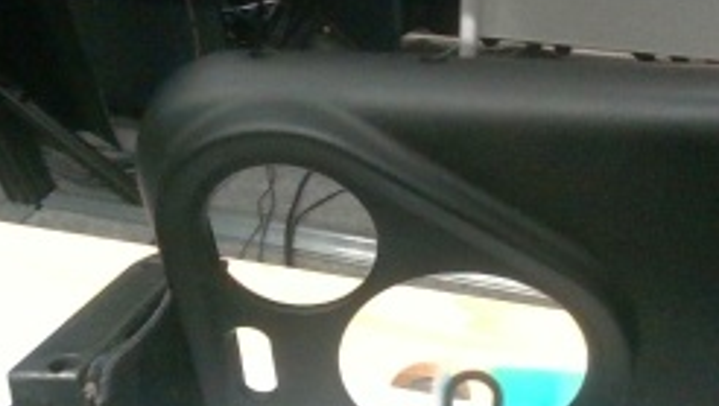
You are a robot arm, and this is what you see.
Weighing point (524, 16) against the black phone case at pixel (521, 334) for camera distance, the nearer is the black phone case at pixel (521, 334).
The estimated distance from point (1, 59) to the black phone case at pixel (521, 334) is 1.42 metres.
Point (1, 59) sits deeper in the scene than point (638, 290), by 1.38 metres.
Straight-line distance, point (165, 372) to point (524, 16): 1.59 metres.
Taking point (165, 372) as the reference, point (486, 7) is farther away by 1.47 metres.
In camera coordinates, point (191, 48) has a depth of 1.44 metres.
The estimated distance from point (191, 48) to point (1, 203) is 0.62 metres.
